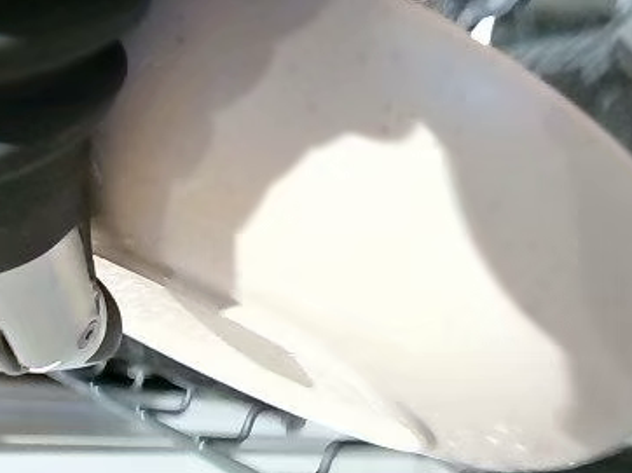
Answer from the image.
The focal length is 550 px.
measured depth of the point at (585, 456) (millimetres) ... 132
viewer distance to the point at (315, 107) (millimetres) ... 93
spatial distance the point at (536, 154) to the point at (316, 231) (millimetres) ... 39
estimated depth of the point at (470, 246) (millimetres) ... 108
the point at (316, 231) depth from viewpoint (millimetres) ... 105
